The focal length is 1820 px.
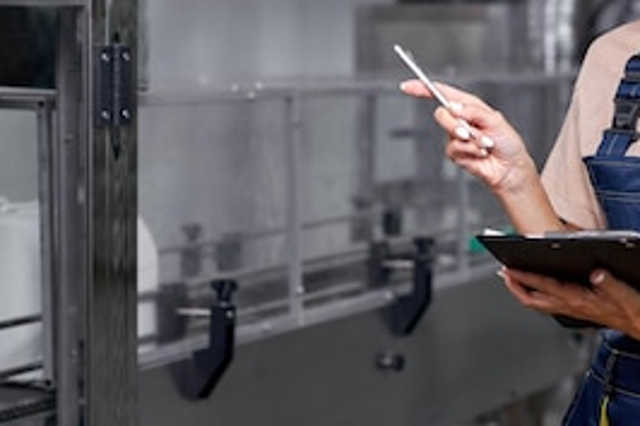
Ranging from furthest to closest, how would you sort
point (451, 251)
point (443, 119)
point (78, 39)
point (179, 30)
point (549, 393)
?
point (179, 30) > point (549, 393) > point (451, 251) > point (78, 39) > point (443, 119)

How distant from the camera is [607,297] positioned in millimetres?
1360

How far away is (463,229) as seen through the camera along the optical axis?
304 cm

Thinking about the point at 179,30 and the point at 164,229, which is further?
the point at 179,30

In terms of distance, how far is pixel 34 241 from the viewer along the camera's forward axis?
190cm

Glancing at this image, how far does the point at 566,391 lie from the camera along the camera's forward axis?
14.1ft

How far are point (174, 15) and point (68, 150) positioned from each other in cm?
419

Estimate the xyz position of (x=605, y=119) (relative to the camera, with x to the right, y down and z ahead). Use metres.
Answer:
(0.23, -0.08, 1.49)

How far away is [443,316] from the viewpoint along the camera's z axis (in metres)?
2.85

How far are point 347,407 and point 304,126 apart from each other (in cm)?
40

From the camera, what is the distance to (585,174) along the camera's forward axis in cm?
151

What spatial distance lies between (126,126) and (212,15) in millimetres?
4417

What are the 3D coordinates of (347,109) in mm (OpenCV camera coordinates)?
(42, -156, 2747)

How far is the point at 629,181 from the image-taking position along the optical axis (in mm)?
1412

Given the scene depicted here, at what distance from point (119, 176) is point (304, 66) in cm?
510

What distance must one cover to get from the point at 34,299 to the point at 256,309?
53 cm

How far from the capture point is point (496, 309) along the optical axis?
10.1 feet

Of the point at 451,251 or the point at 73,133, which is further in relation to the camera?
the point at 451,251

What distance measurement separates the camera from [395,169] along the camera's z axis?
2.92 meters

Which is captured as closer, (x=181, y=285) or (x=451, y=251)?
(x=181, y=285)

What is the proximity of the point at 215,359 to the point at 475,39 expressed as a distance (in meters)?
2.52

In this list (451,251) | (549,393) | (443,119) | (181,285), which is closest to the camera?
(443,119)

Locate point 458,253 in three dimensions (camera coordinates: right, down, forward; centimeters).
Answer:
(23, 7, 302)
